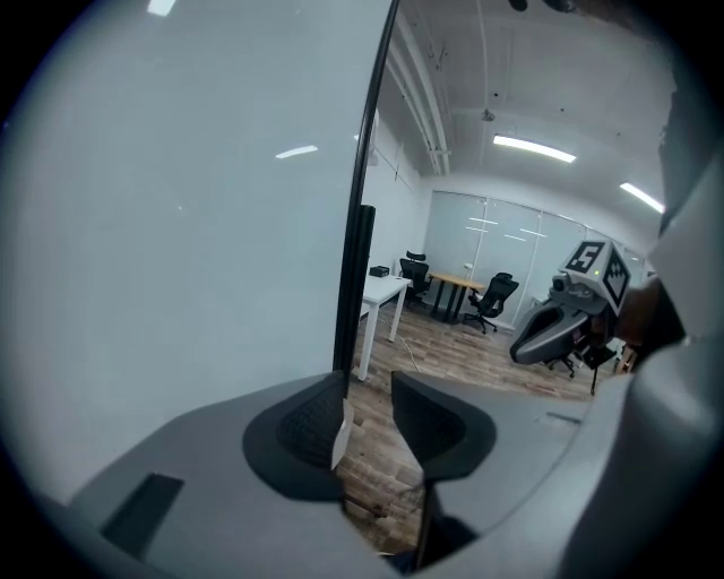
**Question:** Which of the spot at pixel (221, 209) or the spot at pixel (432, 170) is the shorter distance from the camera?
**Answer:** The spot at pixel (221, 209).

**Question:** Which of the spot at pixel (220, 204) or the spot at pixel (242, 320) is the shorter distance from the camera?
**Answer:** The spot at pixel (220, 204).

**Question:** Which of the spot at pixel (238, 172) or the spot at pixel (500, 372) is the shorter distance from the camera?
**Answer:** The spot at pixel (238, 172).

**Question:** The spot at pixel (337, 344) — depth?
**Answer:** Around 22.7 cm.

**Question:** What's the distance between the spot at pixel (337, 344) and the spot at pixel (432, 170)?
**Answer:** Around 413.0 cm.

